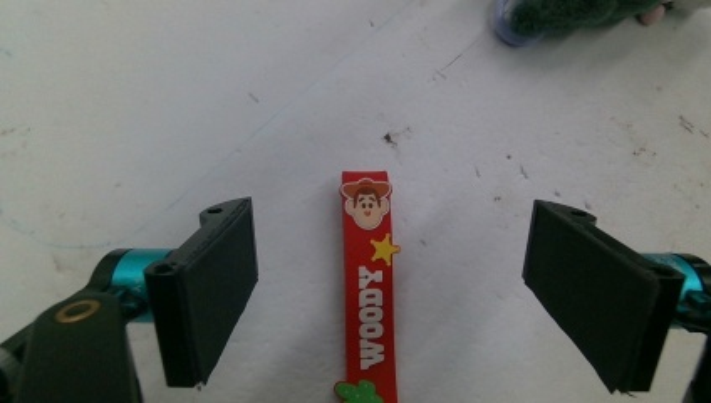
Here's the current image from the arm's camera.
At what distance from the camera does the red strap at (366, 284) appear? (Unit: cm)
around 12.0cm
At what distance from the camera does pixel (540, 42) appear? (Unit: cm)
around 17.6cm
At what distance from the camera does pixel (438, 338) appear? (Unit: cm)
around 12.8cm
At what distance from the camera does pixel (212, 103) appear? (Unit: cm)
around 14.4cm
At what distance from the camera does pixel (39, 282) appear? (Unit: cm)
around 11.7cm
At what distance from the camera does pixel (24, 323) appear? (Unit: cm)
around 11.2cm
